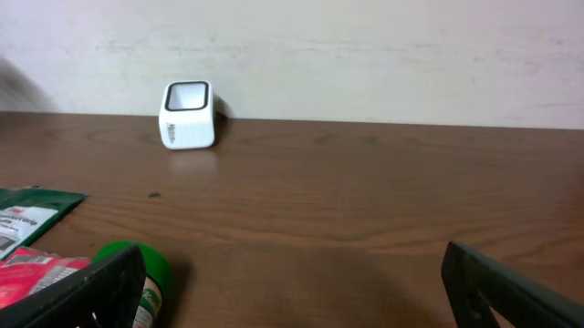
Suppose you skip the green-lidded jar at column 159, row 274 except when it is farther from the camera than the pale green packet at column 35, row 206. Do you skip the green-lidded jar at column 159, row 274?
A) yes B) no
A
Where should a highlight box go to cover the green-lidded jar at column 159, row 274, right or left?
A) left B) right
A
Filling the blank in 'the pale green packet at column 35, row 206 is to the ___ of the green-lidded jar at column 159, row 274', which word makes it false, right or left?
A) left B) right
B
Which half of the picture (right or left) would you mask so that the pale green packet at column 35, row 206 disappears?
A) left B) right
A
